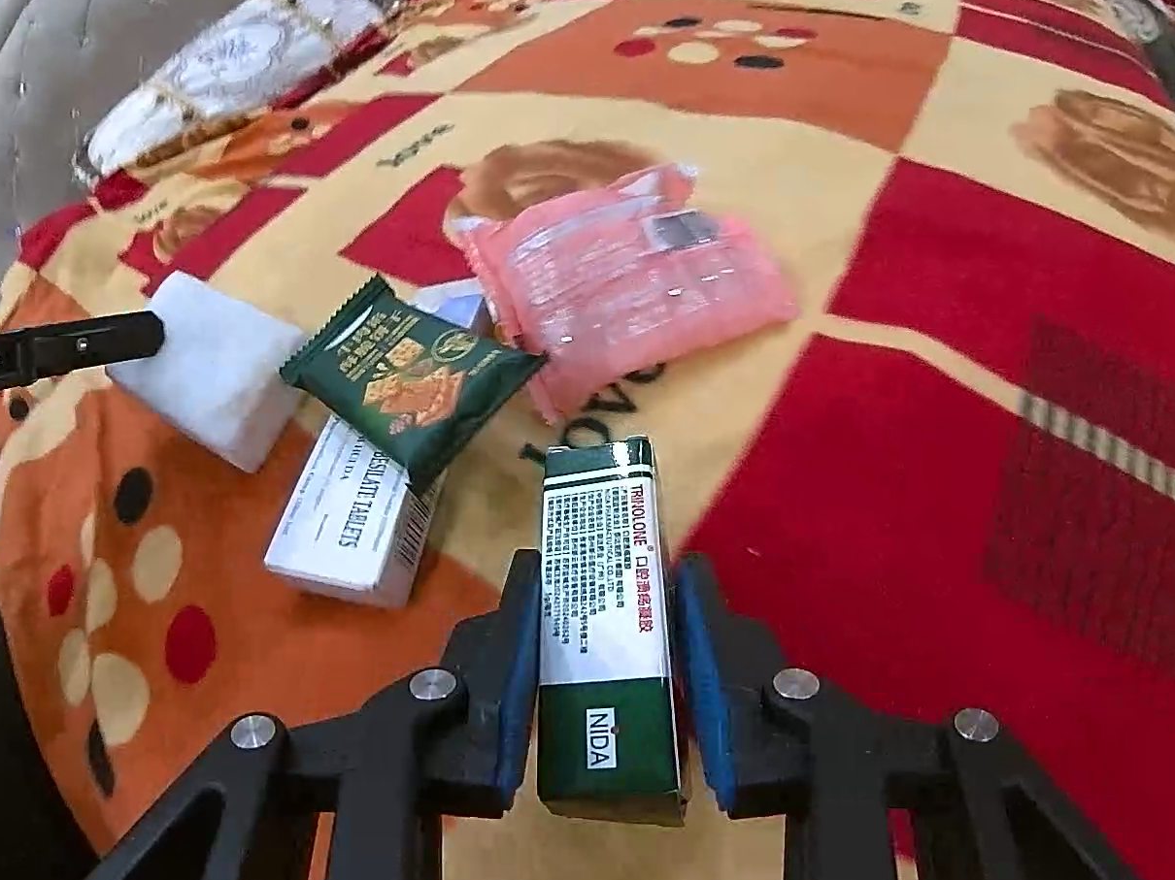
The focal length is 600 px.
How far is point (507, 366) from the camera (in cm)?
16.3
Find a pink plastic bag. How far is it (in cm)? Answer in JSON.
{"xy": [634, 284], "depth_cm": 18.4}
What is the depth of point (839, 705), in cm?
7.0
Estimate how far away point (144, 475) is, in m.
0.220
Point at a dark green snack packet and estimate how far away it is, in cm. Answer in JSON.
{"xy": [411, 391], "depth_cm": 16.7}
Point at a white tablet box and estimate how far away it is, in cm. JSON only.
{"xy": [352, 517], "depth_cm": 16.1}
